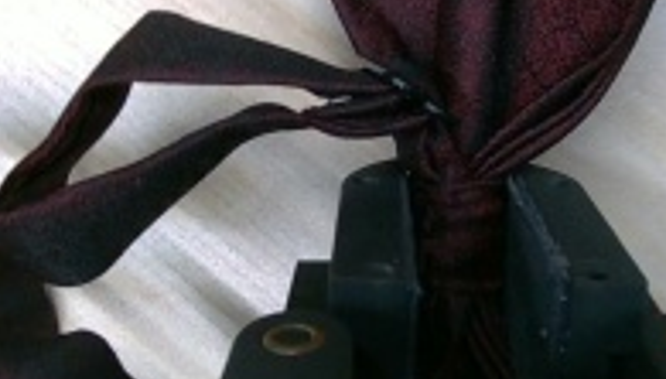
**Work out how far the neck strap seen at (52,192) is from the camera's viewpoint. (Unit: cm) Return JSON.**
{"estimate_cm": 11.1}

**From the neck strap seen at (52,192), how far is the spot at pixel (647,319)? (Unit: cm) Return JSON.**
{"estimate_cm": 8.3}

**Tell me the distance between the camera and the spot at pixel (387,22). (Unit: cm) Return JSON.**
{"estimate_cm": 9.5}

**What is the distance between the camera and the spot at pixel (312,49)? (Unit: cm) Return JSON.**
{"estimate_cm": 11.8}

